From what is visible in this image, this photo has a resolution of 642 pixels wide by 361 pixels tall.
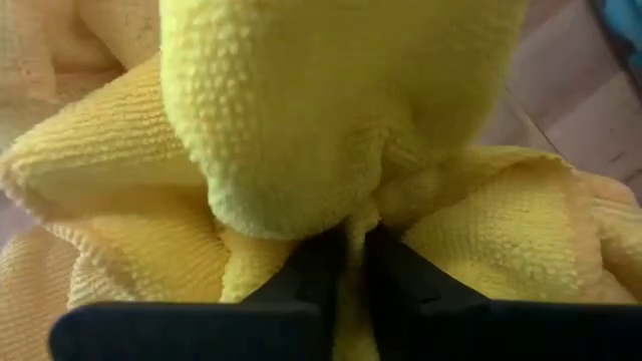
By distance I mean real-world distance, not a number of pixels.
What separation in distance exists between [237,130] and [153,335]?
0.04m

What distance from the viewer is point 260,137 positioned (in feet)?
0.23

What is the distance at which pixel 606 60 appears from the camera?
0.16 metres

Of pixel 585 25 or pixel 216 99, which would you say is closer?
pixel 216 99

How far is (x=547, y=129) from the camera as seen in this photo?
15.9 centimetres

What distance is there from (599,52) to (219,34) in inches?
7.34

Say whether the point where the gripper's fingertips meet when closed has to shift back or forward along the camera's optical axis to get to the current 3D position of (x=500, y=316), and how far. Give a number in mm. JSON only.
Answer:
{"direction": "back", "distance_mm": 73}

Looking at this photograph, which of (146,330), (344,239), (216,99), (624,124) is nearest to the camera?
(146,330)

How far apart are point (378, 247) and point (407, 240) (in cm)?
1.5

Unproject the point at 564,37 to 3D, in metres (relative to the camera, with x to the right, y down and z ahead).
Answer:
(0.119, -0.072, 0.158)

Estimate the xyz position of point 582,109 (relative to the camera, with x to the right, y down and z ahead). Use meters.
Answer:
(0.128, -0.037, 0.158)

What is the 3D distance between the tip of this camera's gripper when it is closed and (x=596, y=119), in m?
0.14

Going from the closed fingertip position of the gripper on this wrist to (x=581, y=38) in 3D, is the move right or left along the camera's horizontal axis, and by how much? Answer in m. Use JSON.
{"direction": "right", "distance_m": 0.117}

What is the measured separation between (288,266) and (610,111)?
0.18 m

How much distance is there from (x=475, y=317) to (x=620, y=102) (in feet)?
0.59

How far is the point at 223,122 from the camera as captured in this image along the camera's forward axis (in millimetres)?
66

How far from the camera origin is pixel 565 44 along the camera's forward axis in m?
0.16

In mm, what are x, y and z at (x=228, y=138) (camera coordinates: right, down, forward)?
(-20, -9, 68)

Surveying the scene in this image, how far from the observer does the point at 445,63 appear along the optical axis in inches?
3.08

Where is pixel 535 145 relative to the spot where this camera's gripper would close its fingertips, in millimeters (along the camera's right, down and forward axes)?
(95, -38, 50)

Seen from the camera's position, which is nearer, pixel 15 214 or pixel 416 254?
pixel 416 254

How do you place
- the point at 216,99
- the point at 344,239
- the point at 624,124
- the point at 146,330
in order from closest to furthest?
the point at 146,330 < the point at 216,99 < the point at 344,239 < the point at 624,124

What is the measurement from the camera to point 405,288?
0.209 ft

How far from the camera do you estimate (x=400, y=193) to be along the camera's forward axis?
96 millimetres

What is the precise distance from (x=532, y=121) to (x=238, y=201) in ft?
0.50

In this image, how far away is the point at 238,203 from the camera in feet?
0.25

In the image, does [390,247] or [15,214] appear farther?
[15,214]
